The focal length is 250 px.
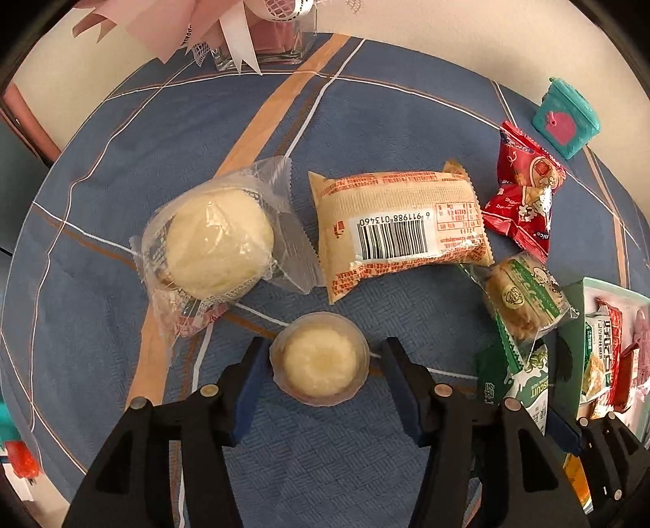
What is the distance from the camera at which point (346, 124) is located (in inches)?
6.29

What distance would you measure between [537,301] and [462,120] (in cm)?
17.0

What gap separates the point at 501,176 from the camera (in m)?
0.128

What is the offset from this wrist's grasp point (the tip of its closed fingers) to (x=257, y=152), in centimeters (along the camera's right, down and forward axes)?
(-4.5, -12.2, 2.3)

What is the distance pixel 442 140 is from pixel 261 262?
0.164 m

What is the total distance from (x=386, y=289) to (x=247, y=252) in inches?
2.81

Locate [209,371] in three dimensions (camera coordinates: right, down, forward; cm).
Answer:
(-6.0, 4.8, 11.4)

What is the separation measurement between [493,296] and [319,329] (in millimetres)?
86

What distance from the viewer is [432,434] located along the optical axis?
0.061 m

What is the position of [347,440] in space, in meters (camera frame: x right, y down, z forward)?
(0.012, 0.081, 0.105)

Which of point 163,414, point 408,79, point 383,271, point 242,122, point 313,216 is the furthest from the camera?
point 408,79

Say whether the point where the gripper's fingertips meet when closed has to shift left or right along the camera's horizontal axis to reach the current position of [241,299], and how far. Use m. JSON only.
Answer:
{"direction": "left", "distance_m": 0.042}

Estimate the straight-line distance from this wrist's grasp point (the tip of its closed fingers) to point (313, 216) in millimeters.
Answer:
70

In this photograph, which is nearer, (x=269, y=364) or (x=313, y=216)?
(x=269, y=364)

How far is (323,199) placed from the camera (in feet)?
0.360

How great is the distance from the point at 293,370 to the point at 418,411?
55 mm

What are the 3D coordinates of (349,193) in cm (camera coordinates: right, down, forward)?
(1.1, -3.6, 10.3)

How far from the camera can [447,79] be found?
19.2 centimetres

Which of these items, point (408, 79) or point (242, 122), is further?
point (408, 79)

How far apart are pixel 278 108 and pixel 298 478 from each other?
0.253 meters

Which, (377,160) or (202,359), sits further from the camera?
(377,160)

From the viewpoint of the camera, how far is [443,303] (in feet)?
0.409

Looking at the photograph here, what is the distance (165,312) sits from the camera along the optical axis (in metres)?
0.090

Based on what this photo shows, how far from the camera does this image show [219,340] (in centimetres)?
11.9

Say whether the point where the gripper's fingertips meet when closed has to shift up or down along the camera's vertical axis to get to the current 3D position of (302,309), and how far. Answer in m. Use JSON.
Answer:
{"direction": "up", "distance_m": 0.019}

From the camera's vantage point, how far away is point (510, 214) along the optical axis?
122mm

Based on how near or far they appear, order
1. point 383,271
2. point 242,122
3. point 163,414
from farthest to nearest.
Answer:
point 242,122
point 383,271
point 163,414
